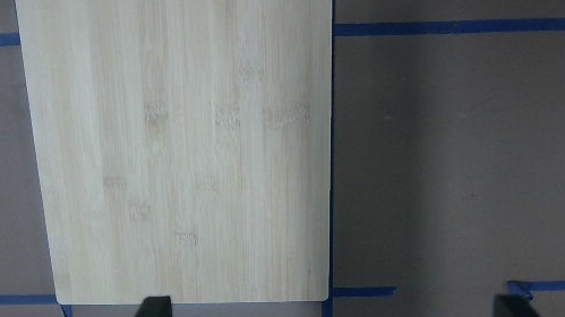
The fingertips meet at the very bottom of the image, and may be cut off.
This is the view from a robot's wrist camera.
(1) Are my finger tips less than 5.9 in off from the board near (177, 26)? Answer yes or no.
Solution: no
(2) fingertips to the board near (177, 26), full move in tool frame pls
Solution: left by 3.9 in; up by 4.0 in; forward by 10.1 in
